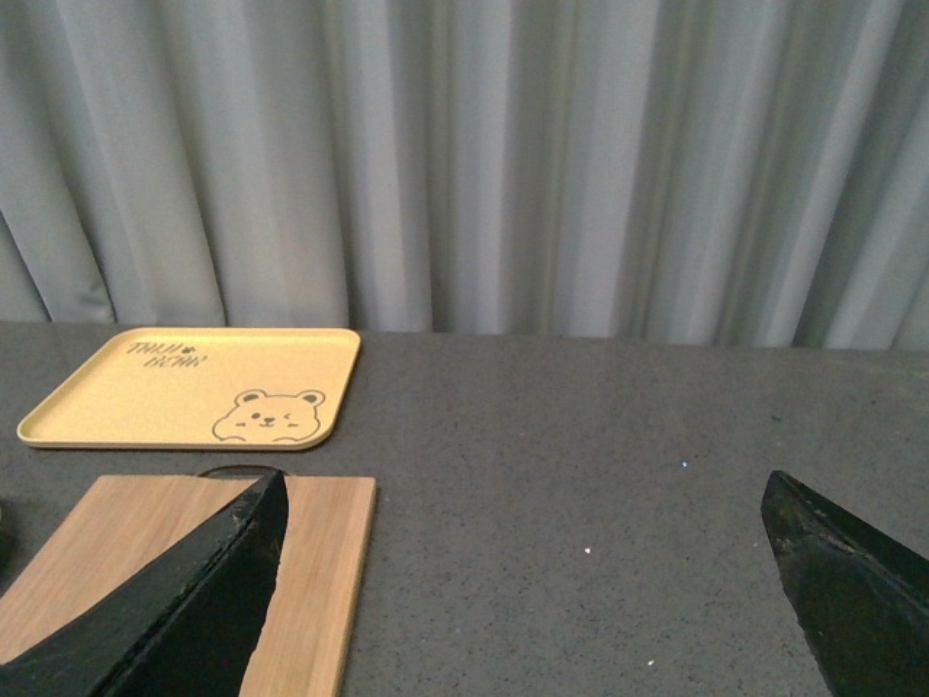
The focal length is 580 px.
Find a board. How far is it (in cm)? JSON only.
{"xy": [327, 565], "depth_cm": 40.6}
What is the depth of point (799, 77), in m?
0.61
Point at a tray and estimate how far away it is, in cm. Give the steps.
Location: (189, 386)
Edge pixels: (57, 387), (346, 390)
Apparent size = √((346 - 57)² + (390 - 387)²) = 289 px
True size ≈ 31.8 cm
Depth = focal length × true size / apparent size = 580 × 31.8 / 289 = 63.8 cm
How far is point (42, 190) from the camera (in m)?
0.67
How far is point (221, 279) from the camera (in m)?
0.76
